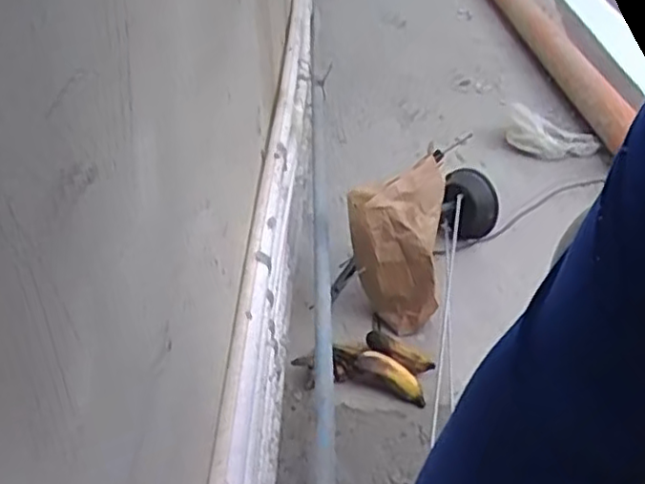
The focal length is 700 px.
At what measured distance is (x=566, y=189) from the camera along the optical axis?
4.334 feet

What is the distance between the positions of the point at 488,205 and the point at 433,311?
0.797 ft

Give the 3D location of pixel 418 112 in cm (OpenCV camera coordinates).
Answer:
(22.2, -30.1, 162.5)

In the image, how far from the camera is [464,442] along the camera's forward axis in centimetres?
44.7

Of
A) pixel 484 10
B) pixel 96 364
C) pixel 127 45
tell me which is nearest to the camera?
pixel 96 364

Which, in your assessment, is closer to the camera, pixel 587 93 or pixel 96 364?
pixel 96 364

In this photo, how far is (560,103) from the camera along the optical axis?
1651 mm

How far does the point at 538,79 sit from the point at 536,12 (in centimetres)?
40.5

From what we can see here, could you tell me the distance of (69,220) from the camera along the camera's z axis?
0.740 feet

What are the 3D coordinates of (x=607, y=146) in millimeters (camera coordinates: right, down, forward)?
(580, -194, 1426)

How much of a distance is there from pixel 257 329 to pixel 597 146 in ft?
3.385

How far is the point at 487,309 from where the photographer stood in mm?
1227

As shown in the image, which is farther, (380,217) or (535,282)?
(535,282)

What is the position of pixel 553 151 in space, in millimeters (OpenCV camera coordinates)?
(469, -184, 1419)

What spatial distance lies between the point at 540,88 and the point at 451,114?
0.267 meters

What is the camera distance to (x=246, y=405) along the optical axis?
562mm

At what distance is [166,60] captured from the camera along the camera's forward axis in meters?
0.378

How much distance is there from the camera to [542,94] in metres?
1.686

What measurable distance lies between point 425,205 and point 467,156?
0.487m

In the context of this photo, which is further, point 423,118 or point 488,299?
point 423,118

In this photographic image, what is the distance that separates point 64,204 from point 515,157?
1.281 m

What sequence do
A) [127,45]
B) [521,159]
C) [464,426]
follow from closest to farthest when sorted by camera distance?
[127,45]
[464,426]
[521,159]

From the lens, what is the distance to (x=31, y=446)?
20.3 centimetres
